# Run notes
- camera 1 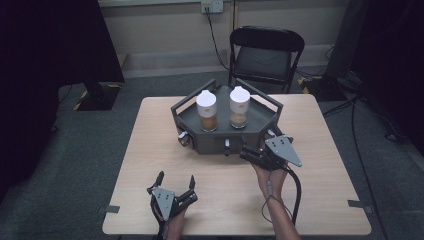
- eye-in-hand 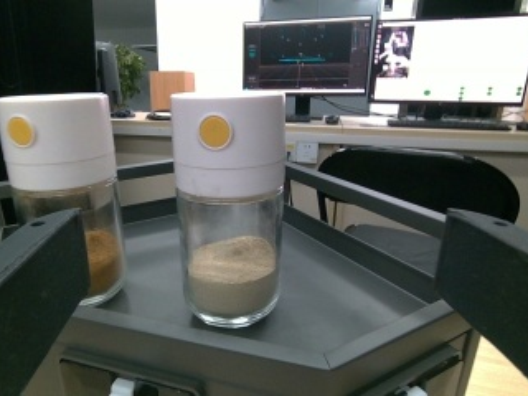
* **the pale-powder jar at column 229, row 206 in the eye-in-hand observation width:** 6.0 centimeters
